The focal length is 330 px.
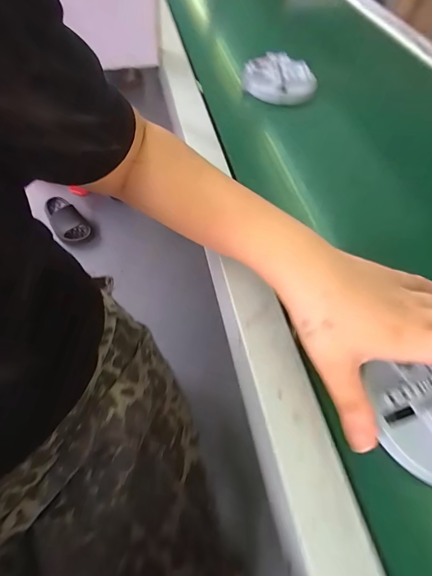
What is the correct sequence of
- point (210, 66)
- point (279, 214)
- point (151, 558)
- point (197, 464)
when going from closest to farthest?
point (279, 214) → point (151, 558) → point (197, 464) → point (210, 66)

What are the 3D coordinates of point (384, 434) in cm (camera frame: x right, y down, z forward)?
(10.8, 9.3, 24.7)

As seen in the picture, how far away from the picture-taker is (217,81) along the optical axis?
0.923 m

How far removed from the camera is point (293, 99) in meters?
0.452

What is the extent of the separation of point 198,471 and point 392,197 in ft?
3.028

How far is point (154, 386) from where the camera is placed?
40.9 cm

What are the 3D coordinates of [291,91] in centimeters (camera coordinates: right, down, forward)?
(10.6, -28.7, 45.5)

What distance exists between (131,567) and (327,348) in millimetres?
280

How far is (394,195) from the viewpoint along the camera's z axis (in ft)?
3.243

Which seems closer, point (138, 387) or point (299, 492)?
point (299, 492)

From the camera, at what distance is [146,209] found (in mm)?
304

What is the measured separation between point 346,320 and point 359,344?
0.016 m

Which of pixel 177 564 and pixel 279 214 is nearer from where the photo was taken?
pixel 279 214

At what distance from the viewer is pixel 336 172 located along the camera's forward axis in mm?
1040

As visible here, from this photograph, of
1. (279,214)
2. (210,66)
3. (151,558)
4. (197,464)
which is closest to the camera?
(279,214)

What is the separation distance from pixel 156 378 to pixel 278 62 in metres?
0.487

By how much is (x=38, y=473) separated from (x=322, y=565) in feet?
0.838

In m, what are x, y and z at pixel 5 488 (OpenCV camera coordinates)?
(-0.190, 0.175, 0.301)

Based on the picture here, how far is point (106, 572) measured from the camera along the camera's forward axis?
329mm

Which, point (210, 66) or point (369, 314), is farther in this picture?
point (210, 66)

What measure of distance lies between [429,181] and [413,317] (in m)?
0.860

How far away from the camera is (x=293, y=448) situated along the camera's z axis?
0.801 feet

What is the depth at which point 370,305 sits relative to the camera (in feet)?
0.757
